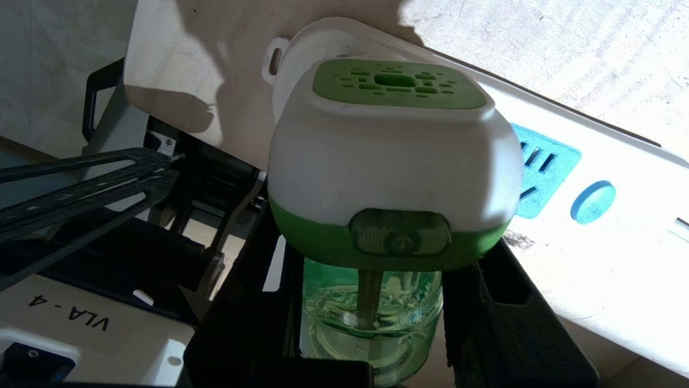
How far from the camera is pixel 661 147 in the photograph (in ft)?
0.537

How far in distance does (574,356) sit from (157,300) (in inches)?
13.80

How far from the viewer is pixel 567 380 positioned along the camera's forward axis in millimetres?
67

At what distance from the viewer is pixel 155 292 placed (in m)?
0.347

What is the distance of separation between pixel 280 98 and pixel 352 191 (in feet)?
0.317

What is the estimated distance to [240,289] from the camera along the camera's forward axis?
85 mm

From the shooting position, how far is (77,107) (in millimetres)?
1014

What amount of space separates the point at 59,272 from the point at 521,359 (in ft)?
1.255

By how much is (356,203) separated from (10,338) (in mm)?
337

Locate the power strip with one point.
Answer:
[607, 230]

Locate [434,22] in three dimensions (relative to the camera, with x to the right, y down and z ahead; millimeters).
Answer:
(35, -68, 148)

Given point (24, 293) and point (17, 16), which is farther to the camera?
point (17, 16)

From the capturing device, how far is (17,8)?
2.949 feet

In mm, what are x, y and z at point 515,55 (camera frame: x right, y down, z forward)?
(69, -56, 150)

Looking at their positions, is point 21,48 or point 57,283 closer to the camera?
point 57,283

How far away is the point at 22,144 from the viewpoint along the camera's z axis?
3.565 ft

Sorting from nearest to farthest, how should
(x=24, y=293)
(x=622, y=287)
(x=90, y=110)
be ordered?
(x=622, y=287) → (x=24, y=293) → (x=90, y=110)

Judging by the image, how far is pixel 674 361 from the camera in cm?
24.1
